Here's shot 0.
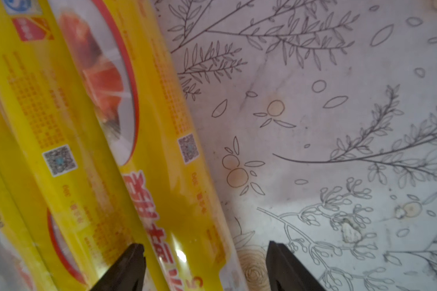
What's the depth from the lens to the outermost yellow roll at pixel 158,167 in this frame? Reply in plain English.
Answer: I'd estimate 84 mm.
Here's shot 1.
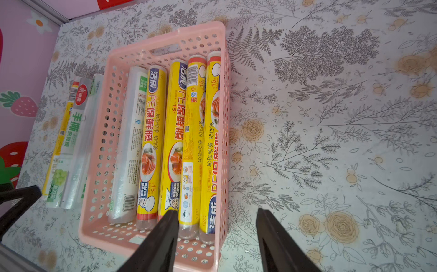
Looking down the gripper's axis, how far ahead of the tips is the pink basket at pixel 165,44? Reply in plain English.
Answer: That'd be 258 mm.
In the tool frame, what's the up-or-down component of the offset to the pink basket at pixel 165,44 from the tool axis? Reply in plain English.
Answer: Target offset 99 mm up.
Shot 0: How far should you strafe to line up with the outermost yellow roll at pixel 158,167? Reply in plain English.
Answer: Estimate: 20 mm to the left.
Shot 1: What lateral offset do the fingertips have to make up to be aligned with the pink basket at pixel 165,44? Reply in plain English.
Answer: Looks like 95 mm to the left.
